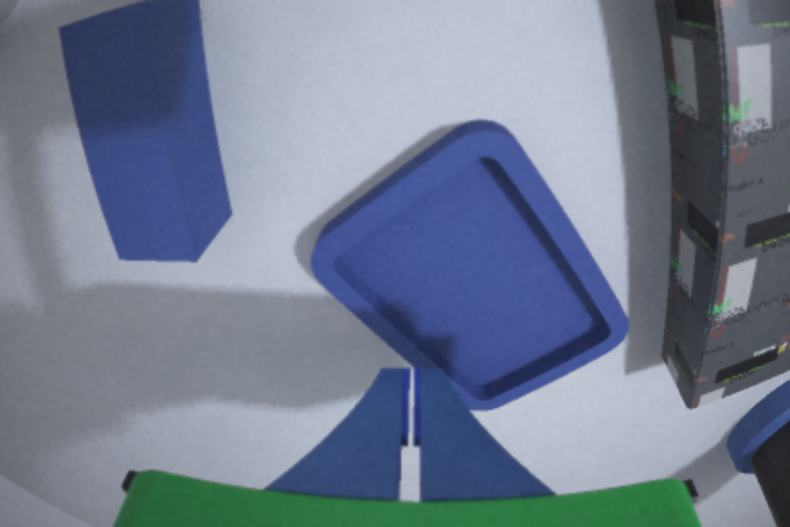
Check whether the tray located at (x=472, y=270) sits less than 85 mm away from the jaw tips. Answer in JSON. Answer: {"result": true}
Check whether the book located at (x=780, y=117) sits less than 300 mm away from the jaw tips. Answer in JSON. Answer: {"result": true}
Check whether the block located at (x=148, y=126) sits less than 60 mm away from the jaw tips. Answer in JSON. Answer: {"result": false}
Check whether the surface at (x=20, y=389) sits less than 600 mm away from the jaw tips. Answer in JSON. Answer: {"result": true}
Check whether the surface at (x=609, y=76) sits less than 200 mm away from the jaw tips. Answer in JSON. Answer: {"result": true}
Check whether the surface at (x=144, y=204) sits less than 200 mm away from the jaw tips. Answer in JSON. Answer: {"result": true}
